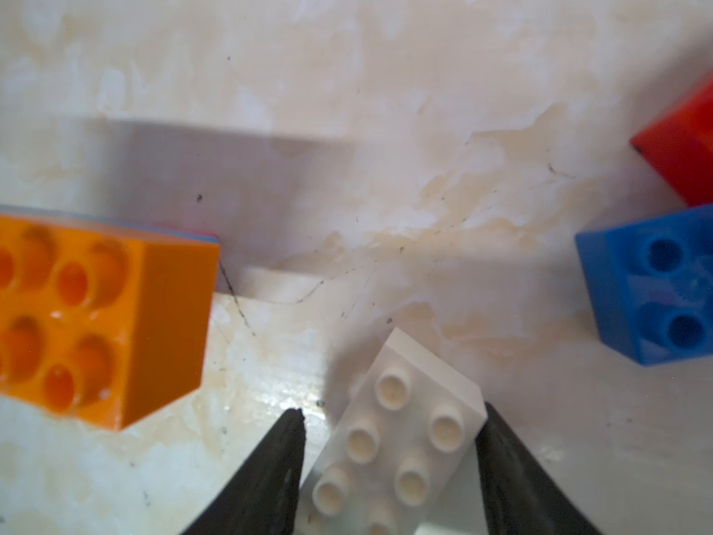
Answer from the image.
How far left/right must the TCP travel to sit in line with the white brick at 402,442?
0.3 cm right
What's the camera depth reading for the white brick at 402,442?
Options: 20.5 cm | 8.2 cm | 5.2 cm | 12.9 cm
8.2 cm
